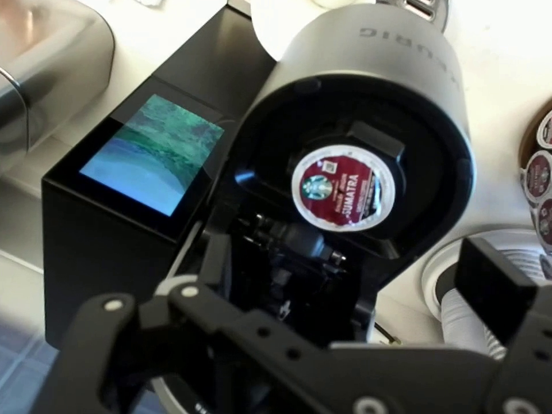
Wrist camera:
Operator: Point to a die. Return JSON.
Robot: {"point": null}
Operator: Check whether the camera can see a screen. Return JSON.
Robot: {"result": true}
